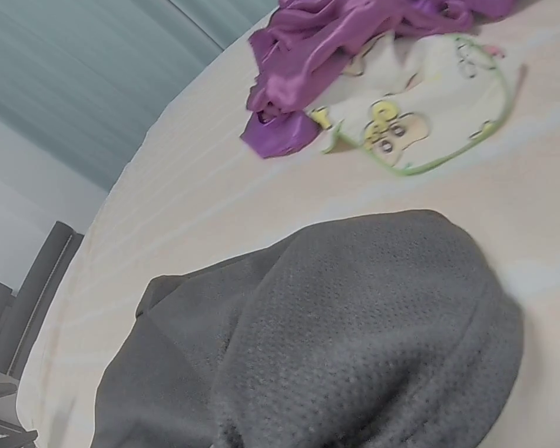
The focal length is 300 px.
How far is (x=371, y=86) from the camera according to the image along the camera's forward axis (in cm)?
18.2

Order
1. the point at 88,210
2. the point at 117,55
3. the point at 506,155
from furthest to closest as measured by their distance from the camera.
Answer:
the point at 88,210
the point at 117,55
the point at 506,155

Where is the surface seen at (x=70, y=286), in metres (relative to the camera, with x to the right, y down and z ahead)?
(-0.554, 0.154, 0.688)

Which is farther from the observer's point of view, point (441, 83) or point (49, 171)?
point (49, 171)

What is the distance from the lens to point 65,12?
1294mm

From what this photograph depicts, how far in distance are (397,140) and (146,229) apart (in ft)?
1.29

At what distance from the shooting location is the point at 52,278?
1.84 meters

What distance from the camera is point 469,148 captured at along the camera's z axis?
0.493ft

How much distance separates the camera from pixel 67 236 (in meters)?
2.04

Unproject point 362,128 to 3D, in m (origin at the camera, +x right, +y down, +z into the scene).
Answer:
(0.051, -0.060, 0.186)

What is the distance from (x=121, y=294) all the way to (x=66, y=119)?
6.999 feet

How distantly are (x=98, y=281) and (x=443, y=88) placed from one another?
1.911 feet

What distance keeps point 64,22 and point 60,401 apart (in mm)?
1950

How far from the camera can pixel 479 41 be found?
15.3cm

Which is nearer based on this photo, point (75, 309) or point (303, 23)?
point (303, 23)

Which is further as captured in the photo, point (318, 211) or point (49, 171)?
point (49, 171)

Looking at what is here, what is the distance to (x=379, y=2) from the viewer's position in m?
0.16

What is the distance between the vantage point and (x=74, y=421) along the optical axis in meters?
0.27

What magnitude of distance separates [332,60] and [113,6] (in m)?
1.78

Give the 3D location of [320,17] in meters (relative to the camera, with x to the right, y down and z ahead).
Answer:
(0.028, -0.139, 0.188)

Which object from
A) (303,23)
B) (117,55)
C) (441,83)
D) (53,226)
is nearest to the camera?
(441,83)

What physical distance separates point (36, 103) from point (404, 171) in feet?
8.30

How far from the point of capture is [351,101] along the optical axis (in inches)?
7.48
